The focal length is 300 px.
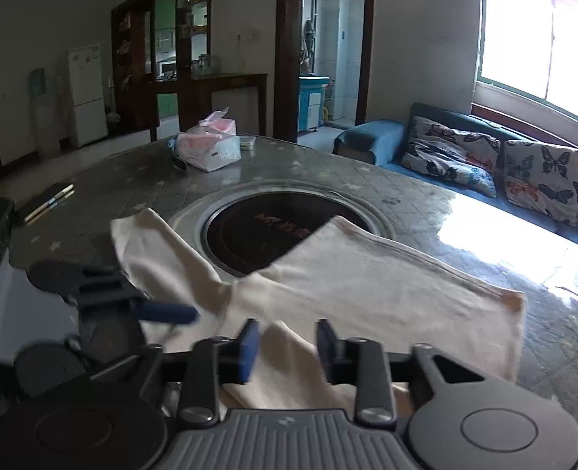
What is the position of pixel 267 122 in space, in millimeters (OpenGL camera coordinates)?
(-193, 1008, -2612)

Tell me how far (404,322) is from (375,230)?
0.588ft

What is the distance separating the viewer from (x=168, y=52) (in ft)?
11.546

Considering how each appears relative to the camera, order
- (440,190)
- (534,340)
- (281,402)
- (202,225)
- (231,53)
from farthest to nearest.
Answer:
(231,53) → (440,190) → (202,225) → (534,340) → (281,402)

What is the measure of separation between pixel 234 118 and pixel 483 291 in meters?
2.673

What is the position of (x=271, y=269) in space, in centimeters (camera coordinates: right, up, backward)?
(-1.9, -3.7, -32.5)

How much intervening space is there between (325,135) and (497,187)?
7.263 ft

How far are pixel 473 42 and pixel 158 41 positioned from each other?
3768 millimetres

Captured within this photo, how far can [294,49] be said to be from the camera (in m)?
2.300

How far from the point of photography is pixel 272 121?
2.605 meters

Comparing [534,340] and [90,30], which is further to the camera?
[90,30]

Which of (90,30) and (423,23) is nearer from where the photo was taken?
(423,23)

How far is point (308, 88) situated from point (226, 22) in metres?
1.136

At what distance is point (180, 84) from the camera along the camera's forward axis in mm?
2274

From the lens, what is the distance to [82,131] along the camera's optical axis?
3.032 meters

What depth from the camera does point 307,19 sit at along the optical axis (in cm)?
318.7

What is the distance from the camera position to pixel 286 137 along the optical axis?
2.690 meters

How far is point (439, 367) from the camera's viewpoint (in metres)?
0.077

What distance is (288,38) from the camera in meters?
2.189

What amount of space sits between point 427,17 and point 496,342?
2.168 meters

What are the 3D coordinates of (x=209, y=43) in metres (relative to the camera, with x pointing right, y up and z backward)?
(-0.765, 1.893, -2.493)

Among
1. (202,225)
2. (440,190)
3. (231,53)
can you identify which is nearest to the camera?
(202,225)

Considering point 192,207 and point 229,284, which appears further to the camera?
point 192,207
